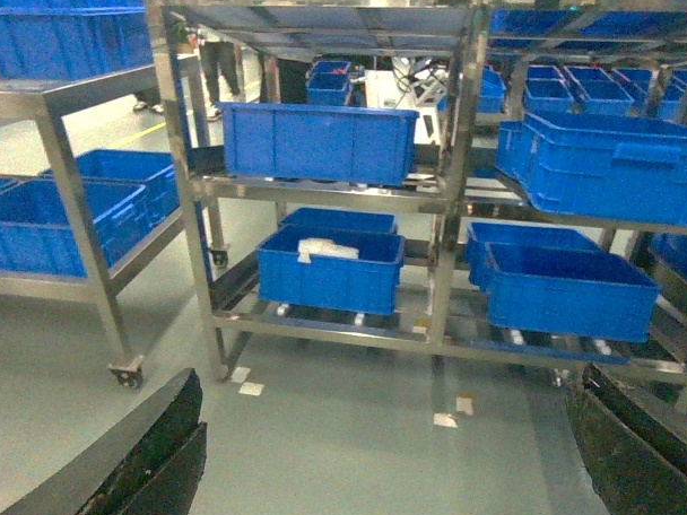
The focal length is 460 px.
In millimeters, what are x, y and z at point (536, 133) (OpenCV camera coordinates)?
(440, -283, 1042)

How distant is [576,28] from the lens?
99.4cm

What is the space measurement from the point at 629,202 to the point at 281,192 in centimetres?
73.5

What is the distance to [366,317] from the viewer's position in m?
1.41

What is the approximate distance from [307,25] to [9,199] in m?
1.14

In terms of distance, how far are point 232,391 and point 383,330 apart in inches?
21.20

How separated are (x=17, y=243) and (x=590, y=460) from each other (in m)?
1.54

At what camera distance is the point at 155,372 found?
59.79 inches

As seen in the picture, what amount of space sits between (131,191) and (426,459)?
1.24 meters

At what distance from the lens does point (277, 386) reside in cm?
145.3

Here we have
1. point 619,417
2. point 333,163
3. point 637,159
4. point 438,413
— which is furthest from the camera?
point 438,413

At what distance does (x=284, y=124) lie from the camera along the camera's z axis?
3.617 ft

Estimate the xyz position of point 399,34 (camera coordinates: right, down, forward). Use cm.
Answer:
(13.7, -54.7, 112.9)

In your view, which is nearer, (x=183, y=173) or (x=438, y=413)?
(x=183, y=173)

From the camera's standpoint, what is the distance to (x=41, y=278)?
130.7 cm

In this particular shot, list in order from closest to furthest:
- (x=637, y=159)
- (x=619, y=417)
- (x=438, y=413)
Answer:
(x=619, y=417), (x=637, y=159), (x=438, y=413)

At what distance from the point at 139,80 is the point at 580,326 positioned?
4.750ft

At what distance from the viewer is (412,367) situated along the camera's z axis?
5.013ft

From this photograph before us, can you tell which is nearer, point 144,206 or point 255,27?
point 255,27

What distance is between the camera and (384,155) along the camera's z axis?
1.08 metres

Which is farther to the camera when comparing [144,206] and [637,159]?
[144,206]

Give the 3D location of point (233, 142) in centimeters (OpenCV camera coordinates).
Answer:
(-27.2, -28.4, 114.3)

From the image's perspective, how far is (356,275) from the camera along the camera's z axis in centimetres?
131.4
